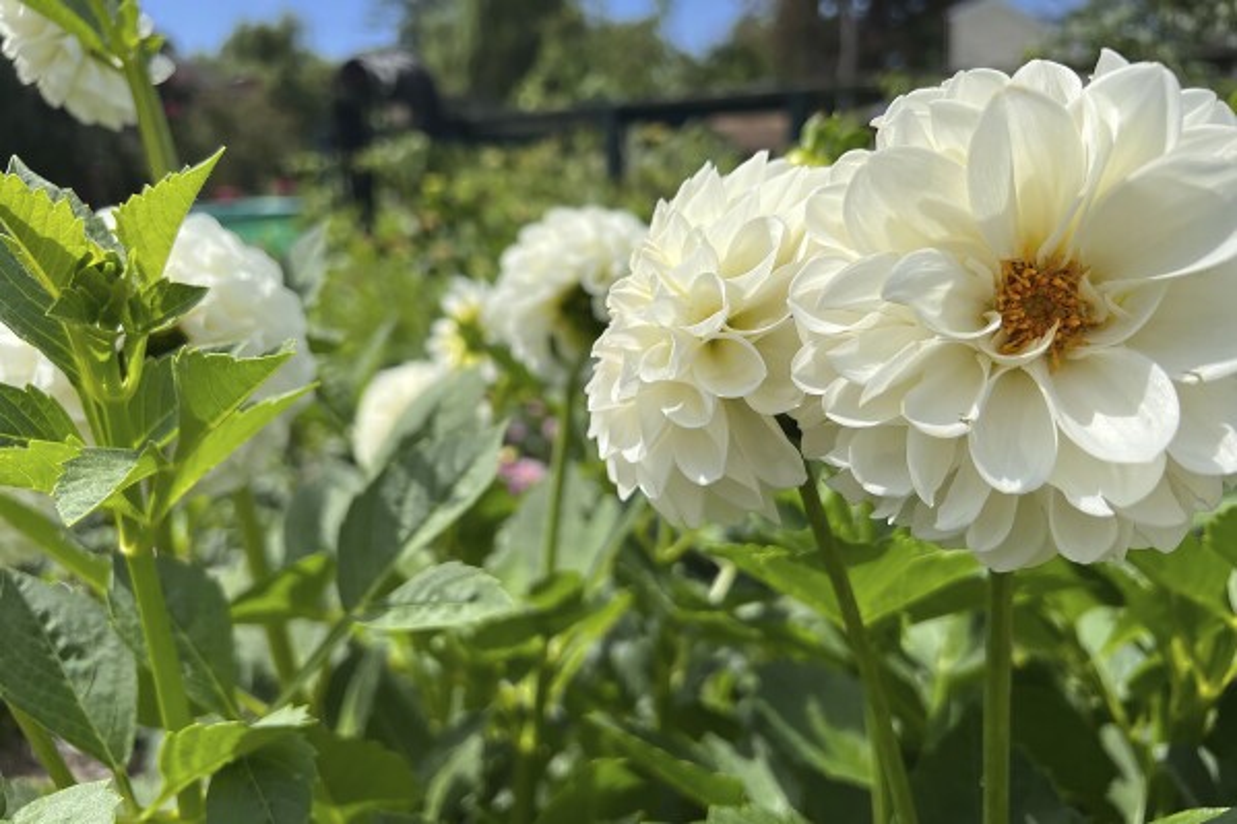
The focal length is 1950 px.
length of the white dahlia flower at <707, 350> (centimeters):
9
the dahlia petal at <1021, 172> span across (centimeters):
3
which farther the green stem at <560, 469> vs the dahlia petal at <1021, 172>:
green stem
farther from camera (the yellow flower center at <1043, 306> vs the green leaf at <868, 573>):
green leaf
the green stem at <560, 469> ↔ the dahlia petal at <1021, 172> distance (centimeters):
37
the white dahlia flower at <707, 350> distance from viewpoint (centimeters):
51
